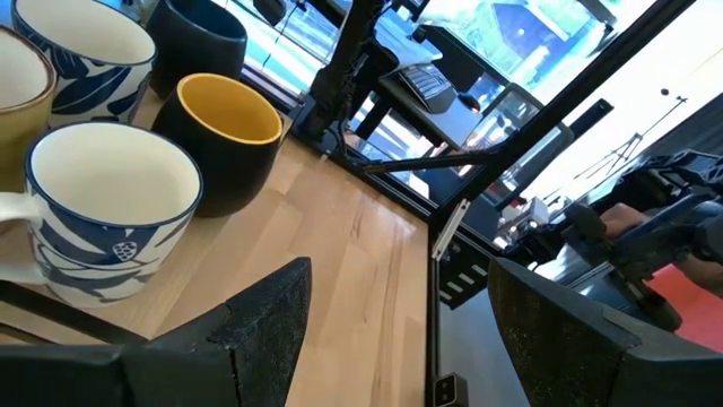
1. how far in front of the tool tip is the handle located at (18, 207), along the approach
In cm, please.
6.8 cm
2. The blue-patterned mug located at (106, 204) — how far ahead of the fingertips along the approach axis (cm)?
9.6 cm
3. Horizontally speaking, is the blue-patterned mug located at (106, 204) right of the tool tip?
No
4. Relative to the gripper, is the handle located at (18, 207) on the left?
Yes
